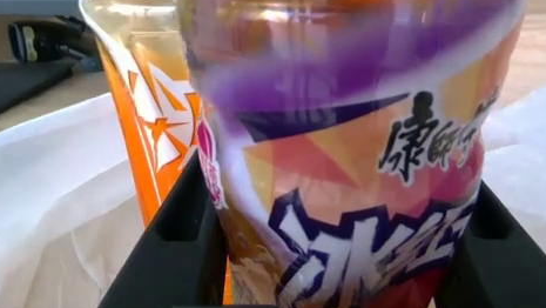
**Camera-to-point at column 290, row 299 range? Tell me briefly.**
Its depth is about 7.9 cm.

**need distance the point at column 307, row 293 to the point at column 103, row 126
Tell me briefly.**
Close to 17.5 cm.

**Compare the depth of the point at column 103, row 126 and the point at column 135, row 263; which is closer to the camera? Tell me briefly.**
The closer one is the point at column 135, row 263.

